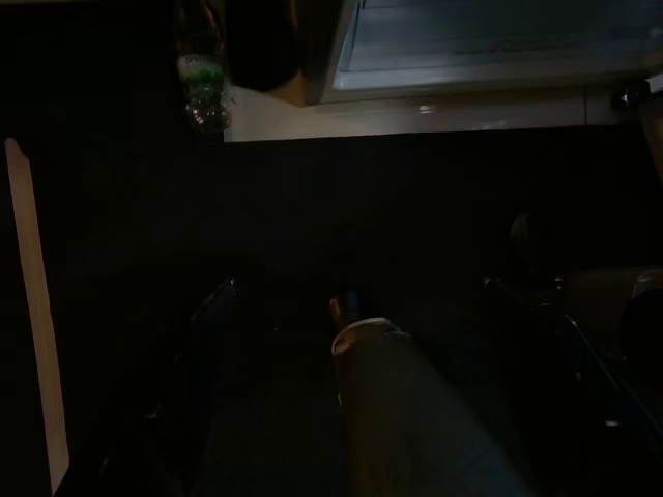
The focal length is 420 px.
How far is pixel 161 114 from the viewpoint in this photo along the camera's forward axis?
2.112 feet

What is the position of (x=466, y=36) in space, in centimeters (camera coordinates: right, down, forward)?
(16.5, -26.9, 53.5)

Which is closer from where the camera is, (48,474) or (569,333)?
(569,333)

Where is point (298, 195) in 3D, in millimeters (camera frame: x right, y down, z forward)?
(-62, -83, 675)

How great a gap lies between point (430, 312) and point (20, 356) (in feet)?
2.169

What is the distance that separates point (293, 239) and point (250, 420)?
30.6cm

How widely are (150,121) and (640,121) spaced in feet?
2.652

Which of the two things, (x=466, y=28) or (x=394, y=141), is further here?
(x=394, y=141)

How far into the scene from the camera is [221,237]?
66.8 cm

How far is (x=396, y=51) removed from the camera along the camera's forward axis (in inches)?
21.46

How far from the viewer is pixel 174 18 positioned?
24.25 inches

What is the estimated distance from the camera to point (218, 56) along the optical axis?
1.993ft

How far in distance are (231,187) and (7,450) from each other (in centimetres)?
55.0

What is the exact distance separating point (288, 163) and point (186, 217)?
18.2 centimetres

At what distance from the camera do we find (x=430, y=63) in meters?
0.575

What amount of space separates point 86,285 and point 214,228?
22.1 centimetres

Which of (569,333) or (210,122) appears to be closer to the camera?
(569,333)

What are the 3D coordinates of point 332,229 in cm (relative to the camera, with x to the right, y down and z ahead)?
(-0.9, -2.8, 68.4)

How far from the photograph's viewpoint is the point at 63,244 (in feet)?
2.135

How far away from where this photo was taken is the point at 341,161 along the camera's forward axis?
679mm

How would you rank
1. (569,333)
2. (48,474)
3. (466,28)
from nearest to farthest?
1. (569,333)
2. (466,28)
3. (48,474)

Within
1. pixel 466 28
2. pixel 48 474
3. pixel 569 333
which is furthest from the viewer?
pixel 48 474

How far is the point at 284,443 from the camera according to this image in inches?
27.23
